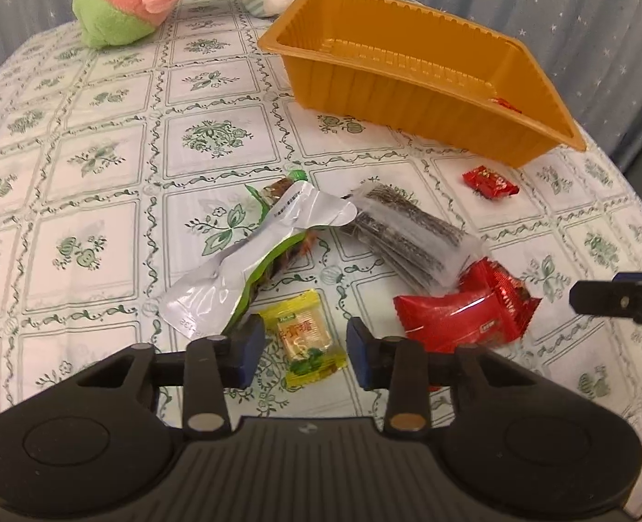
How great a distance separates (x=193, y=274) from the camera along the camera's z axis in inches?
6.59

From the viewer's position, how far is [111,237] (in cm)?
18.8

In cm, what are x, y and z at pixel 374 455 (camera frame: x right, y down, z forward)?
(1.0, 3.5, 5.4)

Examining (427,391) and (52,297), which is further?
(52,297)

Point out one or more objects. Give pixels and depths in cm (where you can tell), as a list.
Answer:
- silver-green pouch [247, 266]: 16.3 cm
- small red candy [490, 181]: 23.6 cm
- orange tray [386, 90]: 22.9 cm
- dark clear-wrapped packet [410, 236]
- yellow snack packet [305, 341]: 16.2 cm

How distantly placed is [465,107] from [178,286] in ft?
0.743

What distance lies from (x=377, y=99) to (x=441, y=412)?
0.717 feet

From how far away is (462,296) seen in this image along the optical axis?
0.164 metres

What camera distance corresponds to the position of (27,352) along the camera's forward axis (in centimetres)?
14.0

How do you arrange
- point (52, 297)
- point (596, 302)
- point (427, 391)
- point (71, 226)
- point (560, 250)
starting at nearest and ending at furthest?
point (427, 391)
point (596, 302)
point (52, 297)
point (71, 226)
point (560, 250)

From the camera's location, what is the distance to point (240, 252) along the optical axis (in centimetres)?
16.9

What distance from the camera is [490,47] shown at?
1.050 ft

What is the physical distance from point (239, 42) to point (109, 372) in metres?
0.385

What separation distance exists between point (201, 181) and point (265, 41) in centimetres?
11.1

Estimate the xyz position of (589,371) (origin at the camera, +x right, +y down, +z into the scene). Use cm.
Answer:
(18.6, 7.9, 17.6)

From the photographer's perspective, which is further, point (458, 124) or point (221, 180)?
point (458, 124)

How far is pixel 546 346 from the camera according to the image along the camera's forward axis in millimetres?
185

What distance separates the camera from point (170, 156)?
229 mm
